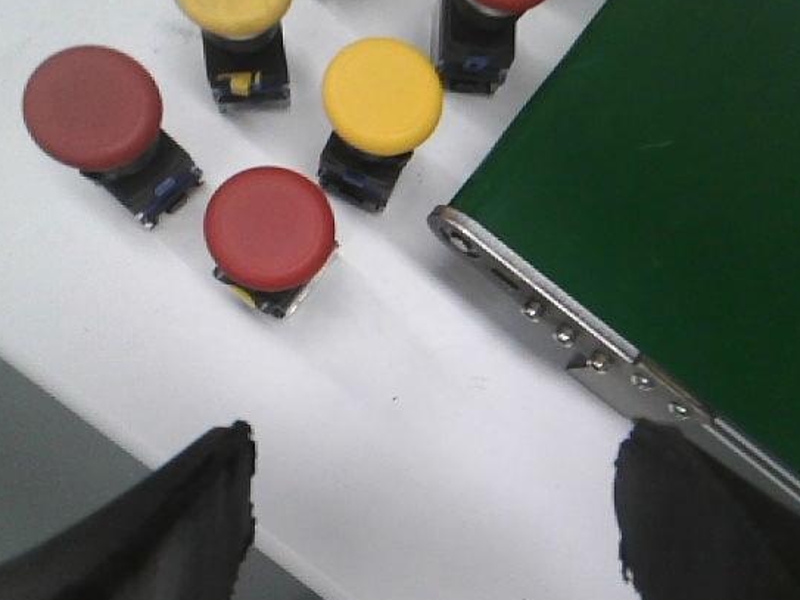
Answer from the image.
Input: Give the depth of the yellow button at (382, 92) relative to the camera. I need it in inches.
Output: The yellow button at (382, 92) sits about 8.9 in away.
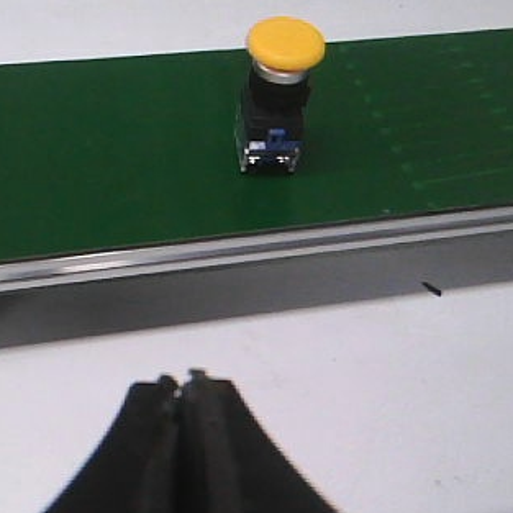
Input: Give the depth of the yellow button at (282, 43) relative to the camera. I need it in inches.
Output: The yellow button at (282, 43) sits about 15.3 in away.
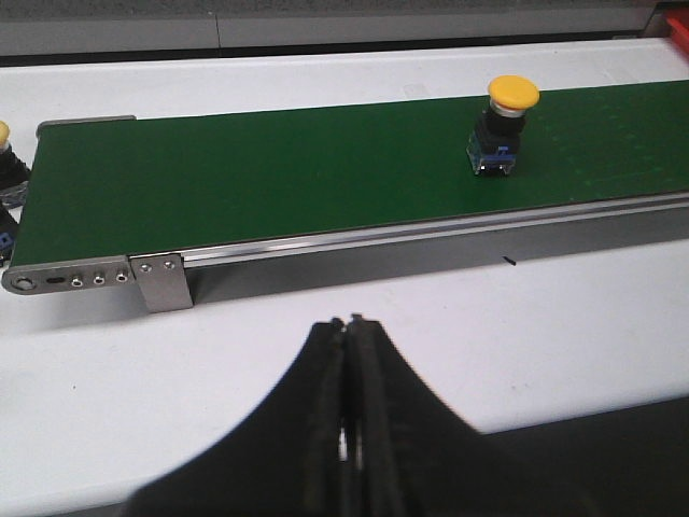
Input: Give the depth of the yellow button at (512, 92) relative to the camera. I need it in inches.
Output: The yellow button at (512, 92) sits about 15.6 in away.
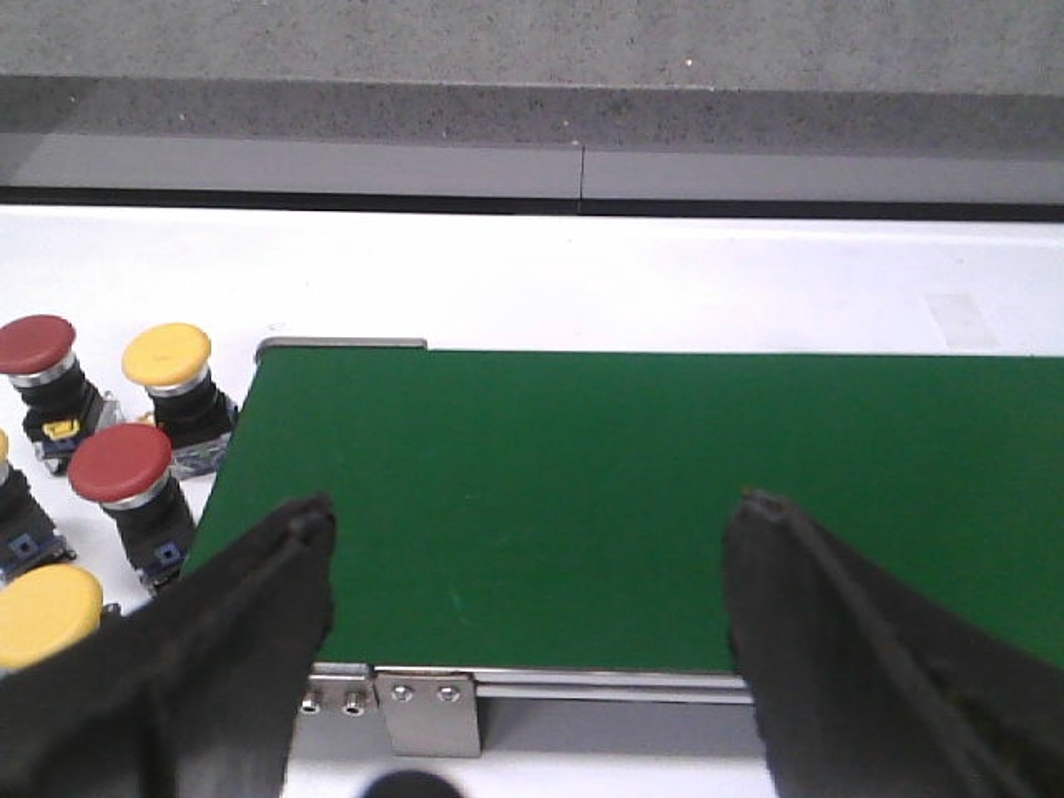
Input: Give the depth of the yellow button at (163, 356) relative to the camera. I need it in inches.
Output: The yellow button at (163, 356) sits about 14.5 in away.
